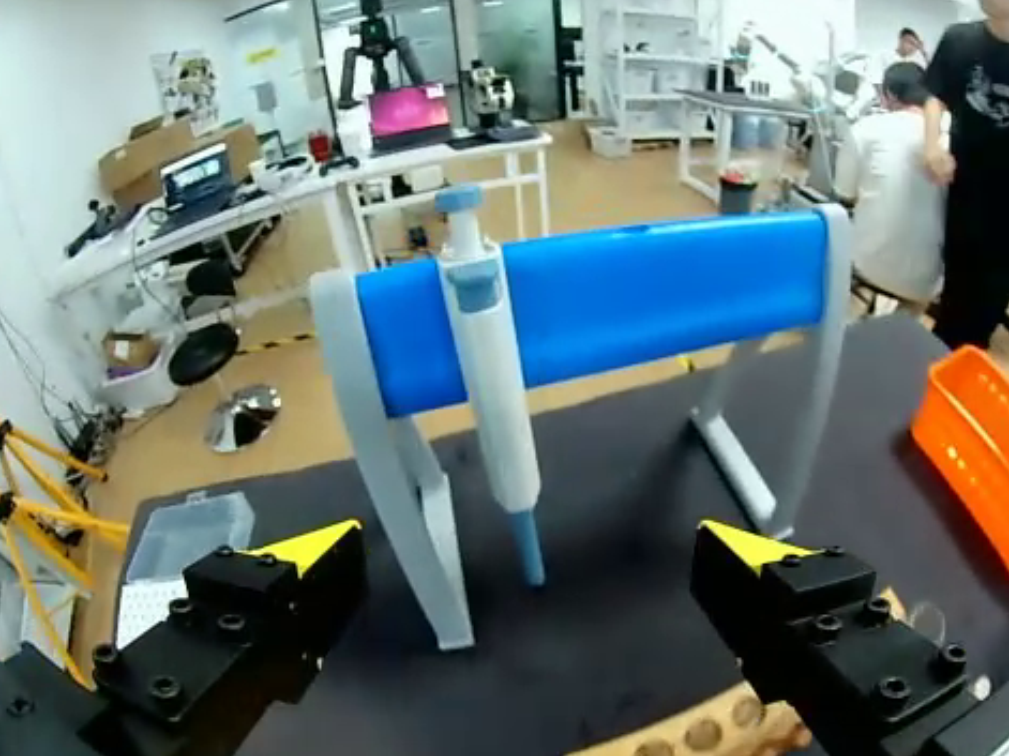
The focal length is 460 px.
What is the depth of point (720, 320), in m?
0.23
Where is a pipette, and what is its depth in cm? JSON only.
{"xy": [493, 384], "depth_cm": 18.1}
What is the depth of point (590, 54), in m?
3.90
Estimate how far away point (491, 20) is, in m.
4.29
